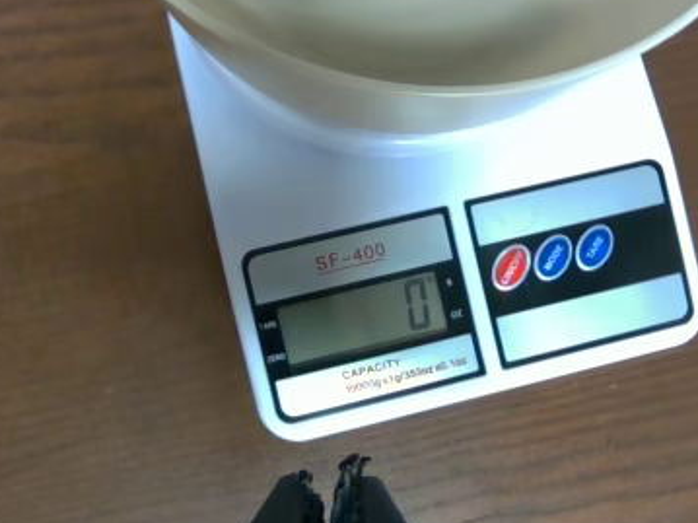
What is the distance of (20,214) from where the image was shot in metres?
0.21

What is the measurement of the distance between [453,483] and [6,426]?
0.492 feet

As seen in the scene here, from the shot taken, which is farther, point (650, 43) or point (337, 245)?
point (337, 245)

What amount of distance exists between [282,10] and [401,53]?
0.04 metres

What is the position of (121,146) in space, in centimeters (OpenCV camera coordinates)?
(-8.0, -4.0, 22.2)

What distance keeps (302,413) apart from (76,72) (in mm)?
144

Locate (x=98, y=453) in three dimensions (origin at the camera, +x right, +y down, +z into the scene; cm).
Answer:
(-8.3, 6.4, 20.3)

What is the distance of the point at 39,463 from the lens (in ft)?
0.66

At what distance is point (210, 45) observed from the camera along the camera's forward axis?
13.7cm

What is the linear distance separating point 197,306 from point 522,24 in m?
0.14

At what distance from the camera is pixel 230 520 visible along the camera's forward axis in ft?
0.66

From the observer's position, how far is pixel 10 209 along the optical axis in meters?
0.21

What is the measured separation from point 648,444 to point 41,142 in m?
0.23

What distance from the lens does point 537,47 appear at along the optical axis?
0.607 feet

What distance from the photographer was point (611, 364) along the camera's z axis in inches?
8.65

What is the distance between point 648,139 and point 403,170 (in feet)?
0.27

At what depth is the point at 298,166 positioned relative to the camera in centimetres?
20.3

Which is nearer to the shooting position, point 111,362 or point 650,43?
point 650,43

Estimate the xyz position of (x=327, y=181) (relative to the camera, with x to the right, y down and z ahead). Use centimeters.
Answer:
(-0.7, -2.5, 20.3)

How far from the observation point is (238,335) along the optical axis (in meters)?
0.21

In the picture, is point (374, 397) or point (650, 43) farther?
point (374, 397)
